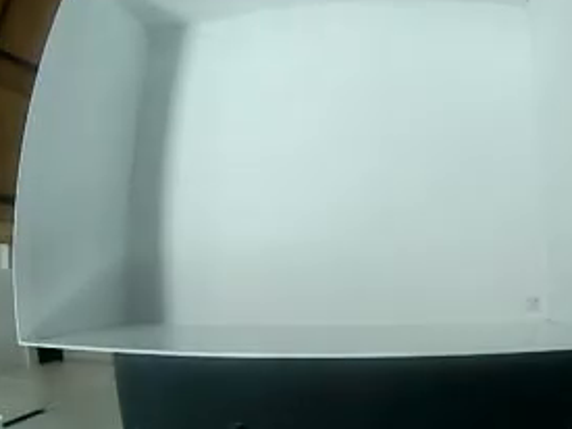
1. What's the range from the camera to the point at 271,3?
38.6 cm.
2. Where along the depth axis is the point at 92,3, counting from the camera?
33.1 cm.
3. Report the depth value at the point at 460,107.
33.5 cm.
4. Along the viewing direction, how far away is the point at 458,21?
34.8 cm.
